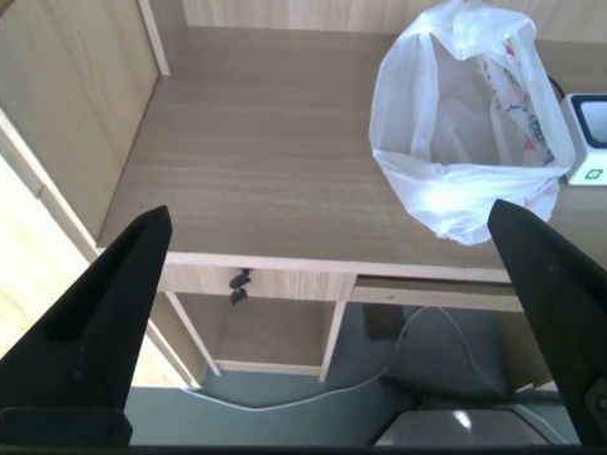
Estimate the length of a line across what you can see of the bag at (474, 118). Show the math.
Physical size ≈ 21.4 cm
Edge pixels: (373, 151), (552, 93)
Apparent size = √((552 − 373)² + (151 − 93)²) = 188 px
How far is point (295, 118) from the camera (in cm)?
61.6
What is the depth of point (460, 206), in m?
0.456
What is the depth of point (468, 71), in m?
0.592
